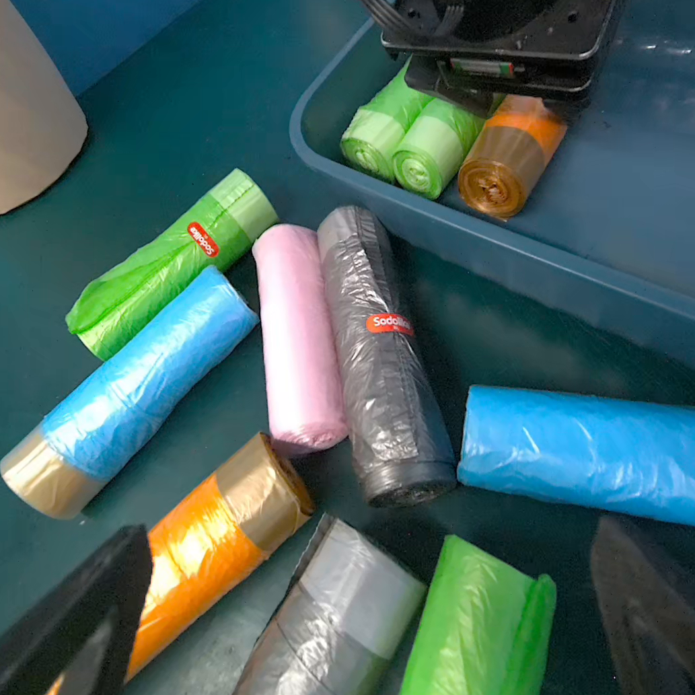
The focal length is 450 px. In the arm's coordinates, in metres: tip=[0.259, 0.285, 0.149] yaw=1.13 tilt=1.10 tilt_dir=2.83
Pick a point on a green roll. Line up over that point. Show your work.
Green roll: at (476, 629)
Where the gripper would land: (428, 604)
Error right in the image ≈ 0.017 m
Error up in the image ≈ -0.008 m
Image right, in the arm's axes = (cos(yaw), sin(yaw)) = (cos(1.13), sin(1.13)) = (0.427, 0.904)
Image up, in the arm's axes = (-sin(yaw), cos(yaw)) = (-0.904, 0.427)
Move = error right × image right + error up × image up = 0.017 × (0.427, 0.904) + (-0.008) × (-0.904, 0.427) = (0.014, 0.012) m
Goal = tip + move = (0.259, 0.285) + (0.014, 0.012) = (0.273, 0.297) m
Distance to move = √(0.014² + 0.012²) = 0.018 m
Lined up before the move (within 0.02 m)? 0.018 < 0.02, so yes
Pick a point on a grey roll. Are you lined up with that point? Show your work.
Grey roll: at (335, 629)
Where the gripper would land: (428, 604)
Error right in the image ≈ -0.035 m
Error up in the image ≈ -0.009 m
Image right, in the arm's axes = (cos(yaw), sin(yaw)) = (cos(1.13), sin(1.13)) = (0.427, 0.904)
Image up, in the arm's axes = (-sin(yaw), cos(yaw)) = (-0.904, 0.427)
Move = error right × image right + error up × image up = -0.035 × (0.427, 0.904) + (-0.009) × (-0.904, 0.427) = (-0.007, -0.035) m
Goal = tip + move = (0.259, 0.285) + (-0.007, -0.035) = (0.252, 0.250) m
Distance to move = √((-0.007)² + (-0.035)²) = 0.036 m
Lined up (within 0.02 m)? 0.036 ≥ 0.02, so no
